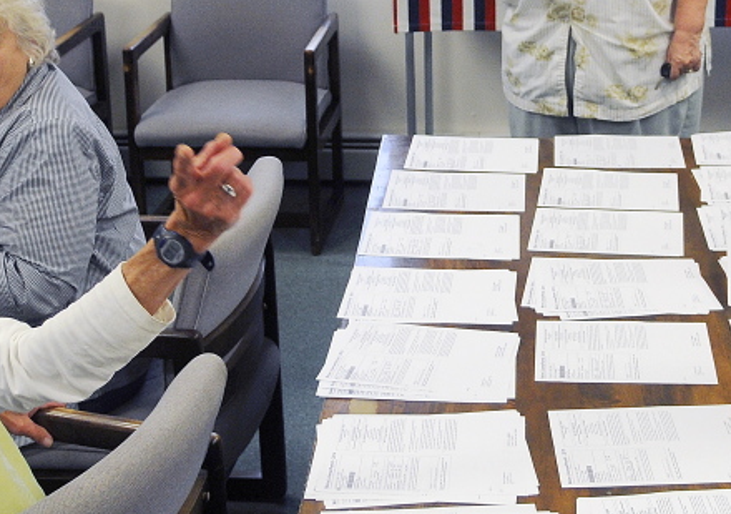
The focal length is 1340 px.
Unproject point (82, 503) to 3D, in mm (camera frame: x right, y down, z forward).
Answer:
(-289, 250, 1440)

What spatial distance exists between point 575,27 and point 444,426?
5.24 feet

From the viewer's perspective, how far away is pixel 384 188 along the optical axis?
8.16ft

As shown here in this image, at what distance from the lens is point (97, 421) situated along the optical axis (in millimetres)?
1996

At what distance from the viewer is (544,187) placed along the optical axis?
249 centimetres

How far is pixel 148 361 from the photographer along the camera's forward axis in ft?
7.99

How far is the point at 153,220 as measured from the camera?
2.62 m

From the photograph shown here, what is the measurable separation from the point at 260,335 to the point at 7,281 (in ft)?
1.88

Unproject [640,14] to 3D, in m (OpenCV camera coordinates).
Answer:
(0.64, -0.56, 3.03)

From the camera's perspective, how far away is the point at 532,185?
8.23ft

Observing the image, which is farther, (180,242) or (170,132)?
(170,132)

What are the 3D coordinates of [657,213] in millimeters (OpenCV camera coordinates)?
(516, -75, 2345)

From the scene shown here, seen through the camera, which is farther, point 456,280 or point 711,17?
point 711,17

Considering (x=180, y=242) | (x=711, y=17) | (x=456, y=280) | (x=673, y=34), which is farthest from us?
(x=711, y=17)

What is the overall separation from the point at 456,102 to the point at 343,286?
988 millimetres

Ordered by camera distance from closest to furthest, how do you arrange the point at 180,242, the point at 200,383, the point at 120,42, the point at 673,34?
the point at 180,242 < the point at 200,383 < the point at 673,34 < the point at 120,42

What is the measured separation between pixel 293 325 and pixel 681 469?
226 cm

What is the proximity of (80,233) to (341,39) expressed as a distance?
102 inches

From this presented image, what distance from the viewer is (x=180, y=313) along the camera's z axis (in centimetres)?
222

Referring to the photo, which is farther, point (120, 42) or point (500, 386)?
point (120, 42)

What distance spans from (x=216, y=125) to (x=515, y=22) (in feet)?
4.05

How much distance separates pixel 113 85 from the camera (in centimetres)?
489

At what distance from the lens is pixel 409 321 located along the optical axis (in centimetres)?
197
